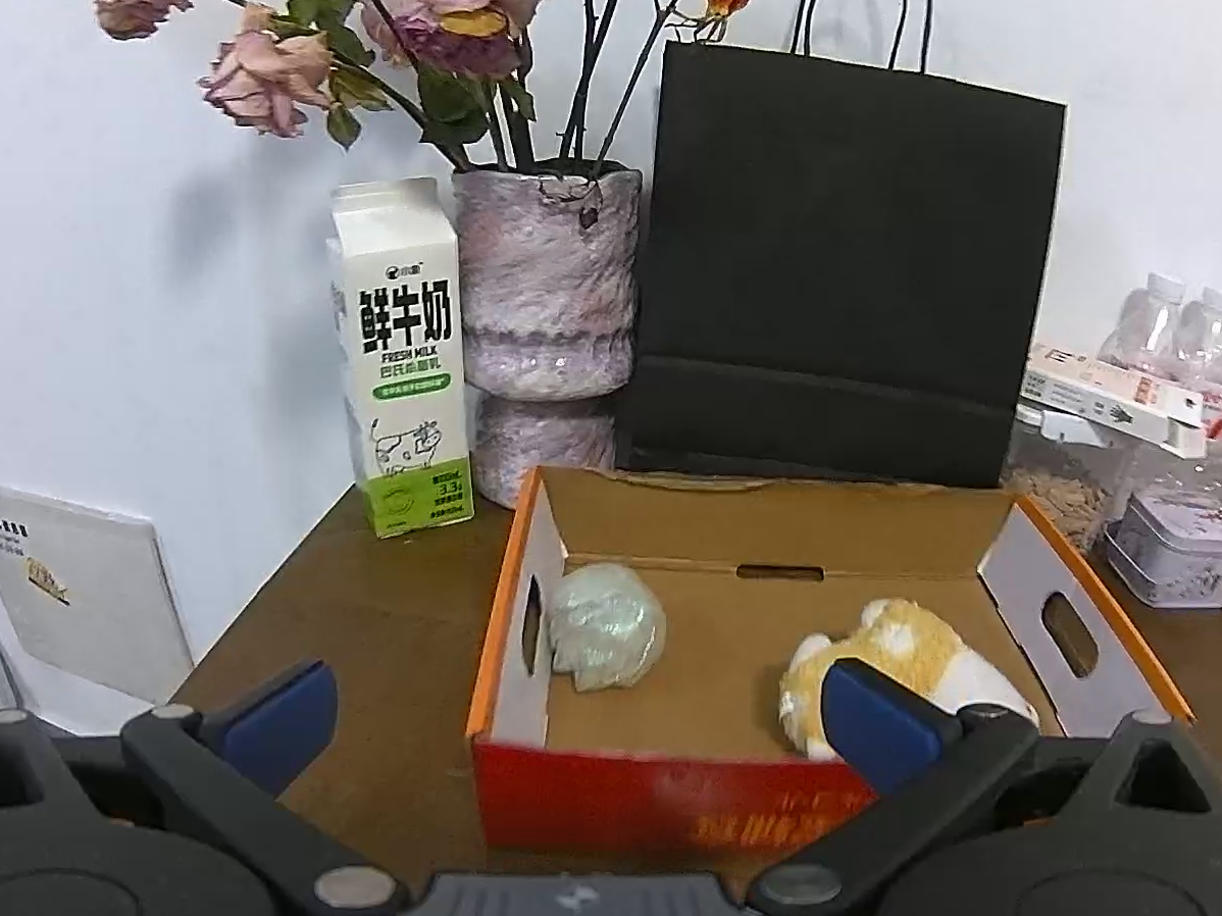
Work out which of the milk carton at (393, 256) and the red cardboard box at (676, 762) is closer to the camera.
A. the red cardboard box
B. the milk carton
A
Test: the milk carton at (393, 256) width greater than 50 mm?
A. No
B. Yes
B
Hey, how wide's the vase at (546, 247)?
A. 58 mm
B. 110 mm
B
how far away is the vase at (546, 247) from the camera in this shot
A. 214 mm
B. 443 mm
B
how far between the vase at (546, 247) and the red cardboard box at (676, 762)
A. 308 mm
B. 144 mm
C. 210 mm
A
